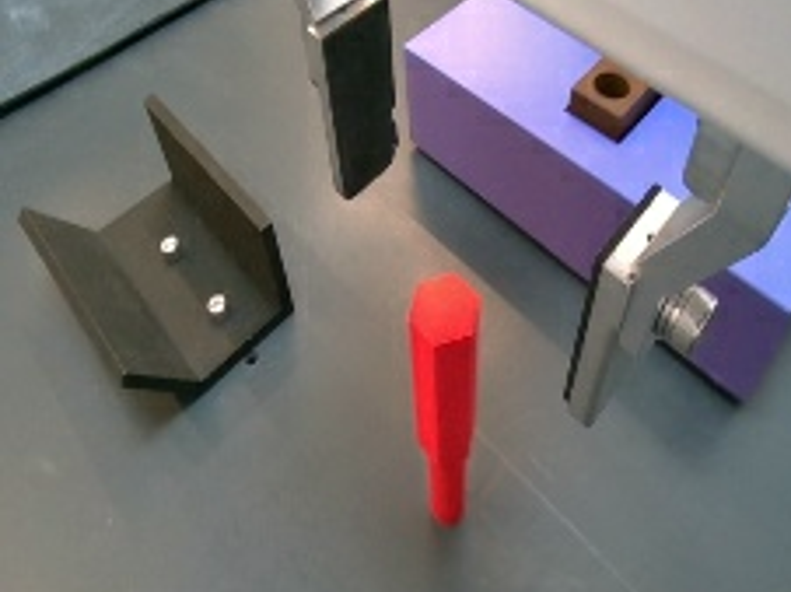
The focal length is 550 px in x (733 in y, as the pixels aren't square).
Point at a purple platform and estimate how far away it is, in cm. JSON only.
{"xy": [491, 85], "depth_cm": 29.5}
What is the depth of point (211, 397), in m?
0.27
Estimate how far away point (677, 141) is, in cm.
26.9
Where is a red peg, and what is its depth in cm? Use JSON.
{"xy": [442, 320], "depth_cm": 16.2}
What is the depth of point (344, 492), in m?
0.25
